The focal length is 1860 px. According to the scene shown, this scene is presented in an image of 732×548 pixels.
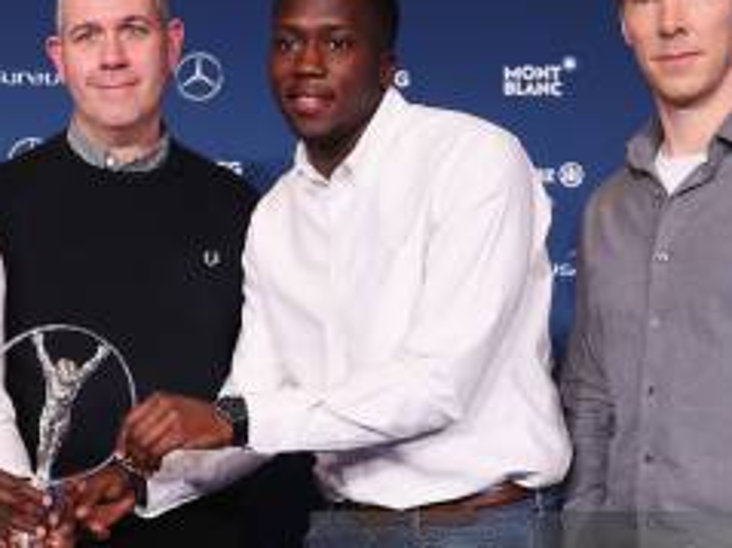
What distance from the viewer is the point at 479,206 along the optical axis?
9.61ft

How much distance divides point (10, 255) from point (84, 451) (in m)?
0.37

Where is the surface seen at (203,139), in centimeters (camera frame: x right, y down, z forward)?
(-38, -31, 435)

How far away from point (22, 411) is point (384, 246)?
70 centimetres

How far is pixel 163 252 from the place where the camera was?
3211mm

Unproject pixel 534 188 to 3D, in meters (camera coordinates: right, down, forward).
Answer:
(0.27, -0.14, 3.05)

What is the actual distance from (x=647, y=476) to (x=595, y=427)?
0.16 meters

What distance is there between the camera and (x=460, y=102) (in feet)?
14.4

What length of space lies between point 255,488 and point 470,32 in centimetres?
117

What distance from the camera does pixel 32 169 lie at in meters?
3.29

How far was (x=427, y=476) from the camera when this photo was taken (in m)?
2.92

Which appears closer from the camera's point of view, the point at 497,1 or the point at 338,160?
the point at 338,160

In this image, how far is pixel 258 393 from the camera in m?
2.99

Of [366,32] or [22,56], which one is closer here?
[366,32]

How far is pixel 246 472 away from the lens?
3173mm

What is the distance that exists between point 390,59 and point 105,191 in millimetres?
560

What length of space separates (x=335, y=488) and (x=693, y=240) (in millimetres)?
680

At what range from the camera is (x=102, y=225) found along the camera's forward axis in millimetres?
3219

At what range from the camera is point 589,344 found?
3.04m

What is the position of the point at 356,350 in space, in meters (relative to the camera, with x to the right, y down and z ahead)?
(-0.01, 0.12, 2.99)
